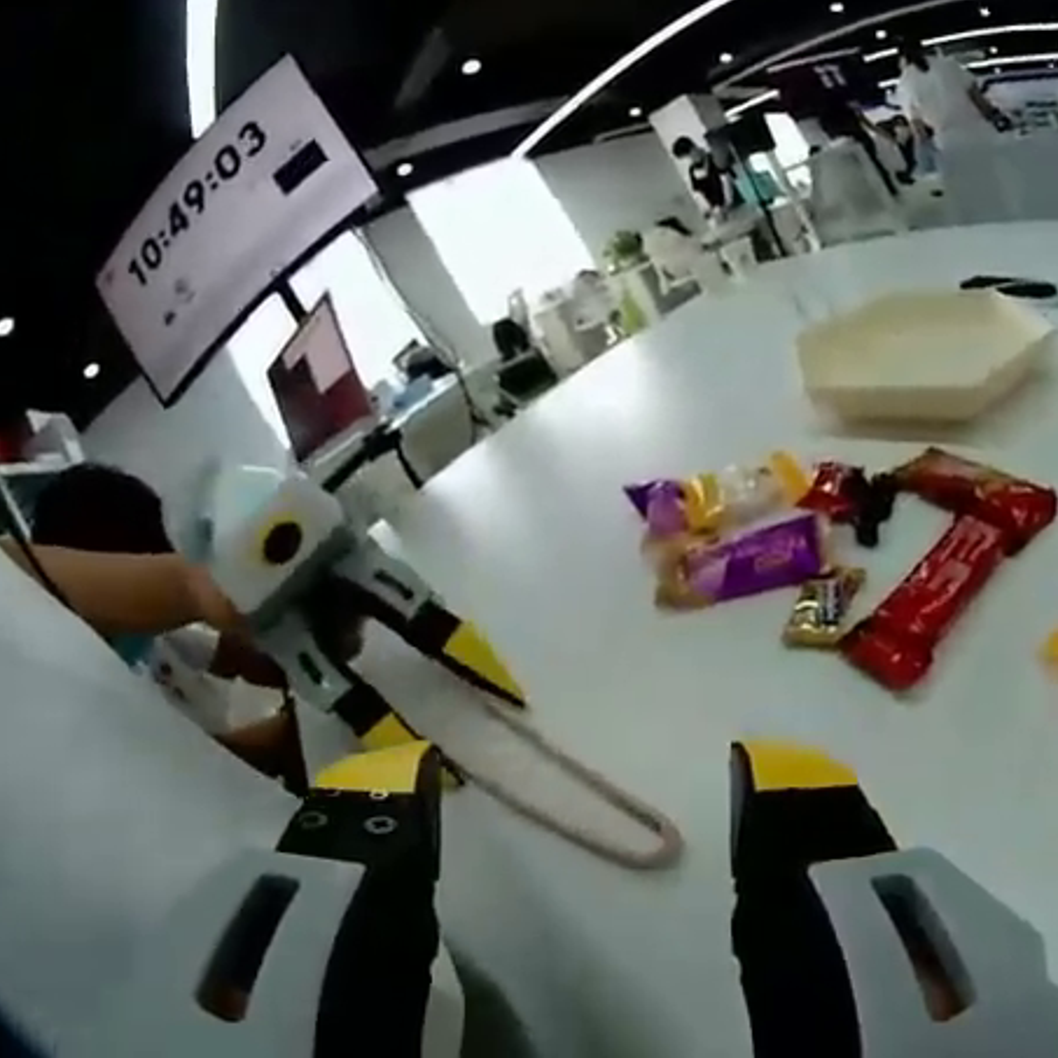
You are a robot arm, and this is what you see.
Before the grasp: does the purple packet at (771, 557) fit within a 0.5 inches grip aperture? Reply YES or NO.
NO
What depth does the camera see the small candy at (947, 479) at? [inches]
7.5 inches
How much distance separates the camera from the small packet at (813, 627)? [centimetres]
17.7 centimetres
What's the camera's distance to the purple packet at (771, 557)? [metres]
0.211 metres
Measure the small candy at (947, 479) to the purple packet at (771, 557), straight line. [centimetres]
9.8 centimetres
